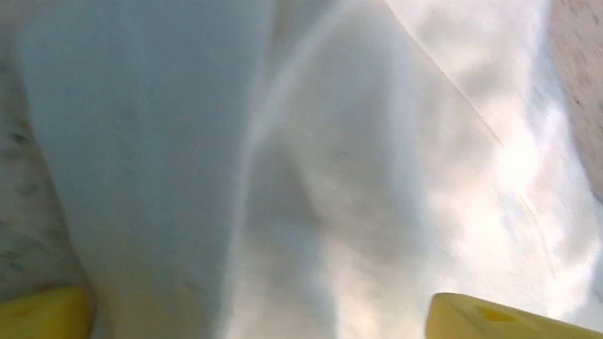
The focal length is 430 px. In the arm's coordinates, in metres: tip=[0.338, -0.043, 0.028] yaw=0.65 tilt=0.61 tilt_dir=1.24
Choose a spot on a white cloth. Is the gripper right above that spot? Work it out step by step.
White cloth: at (298, 116)
Where the gripper would land: (240, 299)
Error right in the picture: about 0.017 m
Error up in the picture: about 0.042 m
Picture right, in the arm's axes = (cos(yaw), sin(yaw)) = (cos(0.65), sin(0.65)) = (0.796, 0.605)
Picture up, in the arm's axes = (-sin(yaw), cos(yaw)) = (-0.605, 0.796)
Move = error right * picture right + error up * picture up = 0.017 * (0.796, 0.605) + 0.042 * (-0.605, 0.796) = (-0.012, 0.044) m
New position = tip + move = (0.338, -0.043) + (-0.012, 0.044) = (0.326, 0.001) m
Distance to move = sqrt((-0.012)^2 + 0.044^2) = 0.046 m
Lined up (within 0.02 m)? 0.046 >= 0.02, so no
